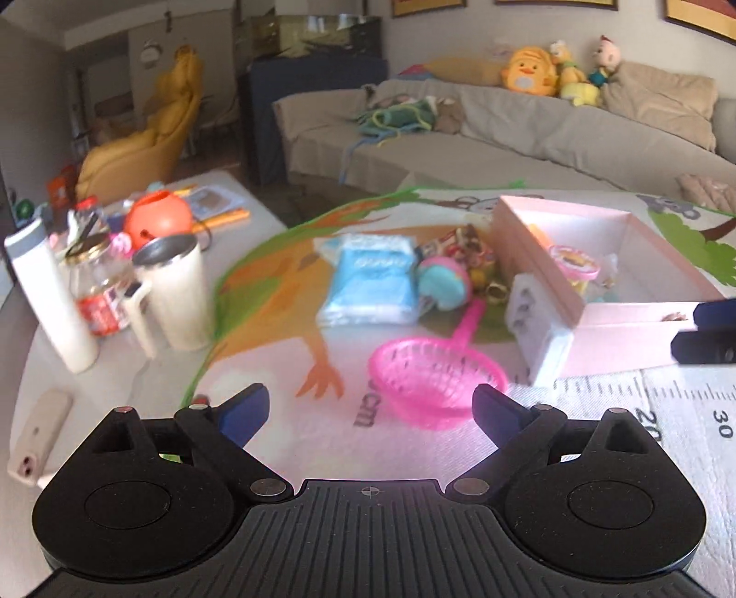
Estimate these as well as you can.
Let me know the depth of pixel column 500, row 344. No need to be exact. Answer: 257 mm
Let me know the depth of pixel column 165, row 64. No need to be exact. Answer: 3457 mm
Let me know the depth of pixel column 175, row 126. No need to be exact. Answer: 1521 mm
